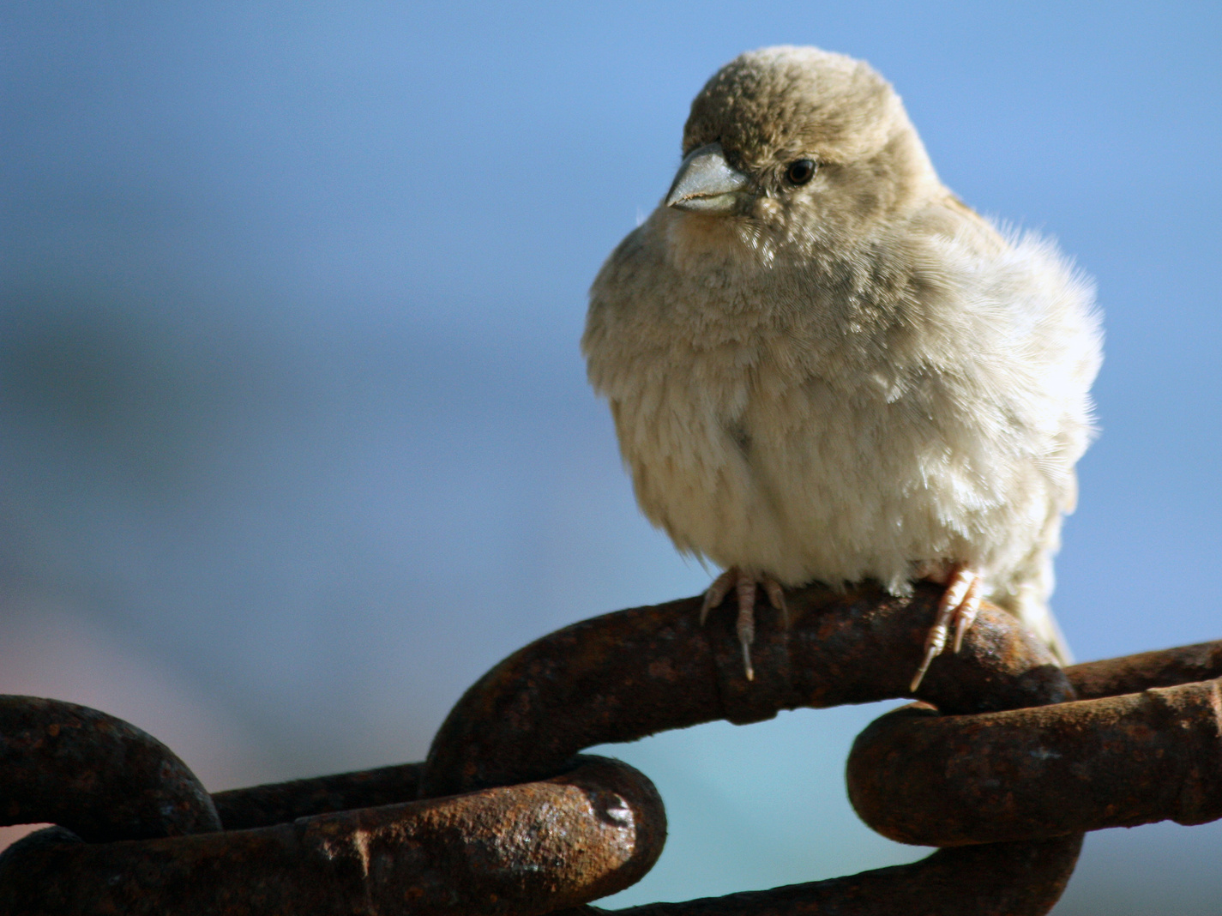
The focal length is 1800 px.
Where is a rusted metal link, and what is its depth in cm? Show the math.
Location: (710, 678)
Endpoints: (443, 723), (1032, 640)
Span in pixels = √((1032 − 443)² + (723 − 640)²) = 595 px
Actual span ≈ 7.0 cm
Distance = focal length × actual span ÷ span in pixels = 1800 × 7.0 ÷ 595 = 21.2 cm
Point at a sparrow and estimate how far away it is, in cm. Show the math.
Location: (842, 358)
Endpoints: (698, 97), (1059, 658)
Span in pixels = √((1059 − 698)² + (658 − 97)²) = 667 px
Actual span ≈ 10.1 cm
Distance = focal length × actual span ÷ span in pixels = 1800 × 10.1 ÷ 667 = 27.3 cm
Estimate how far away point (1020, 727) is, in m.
0.199
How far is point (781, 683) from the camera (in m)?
0.213
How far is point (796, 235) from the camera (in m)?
0.282
